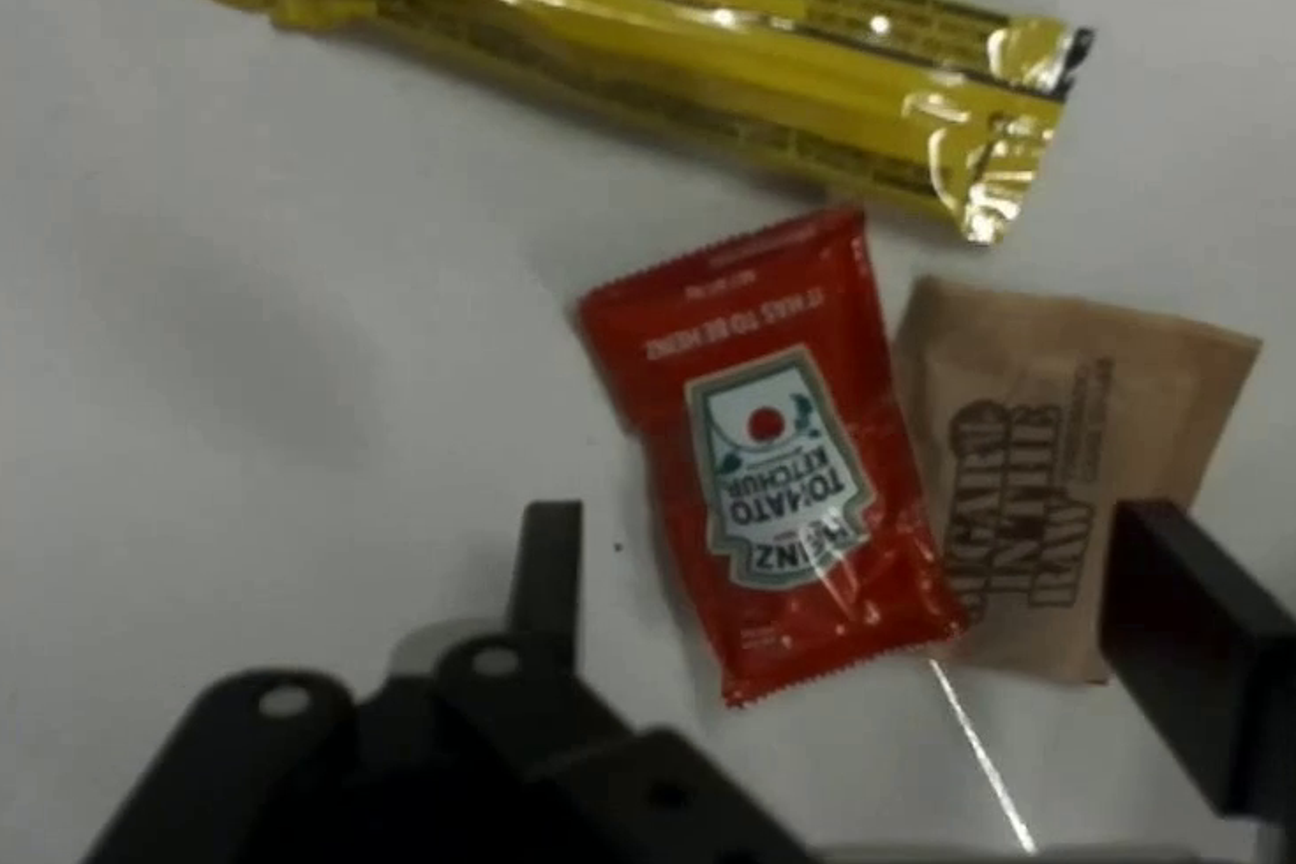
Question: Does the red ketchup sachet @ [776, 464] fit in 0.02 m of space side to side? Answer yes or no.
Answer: No

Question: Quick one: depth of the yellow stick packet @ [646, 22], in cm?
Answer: 14.9

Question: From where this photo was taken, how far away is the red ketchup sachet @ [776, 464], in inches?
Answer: 6.8

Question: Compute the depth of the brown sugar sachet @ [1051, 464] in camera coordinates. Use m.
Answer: 0.188

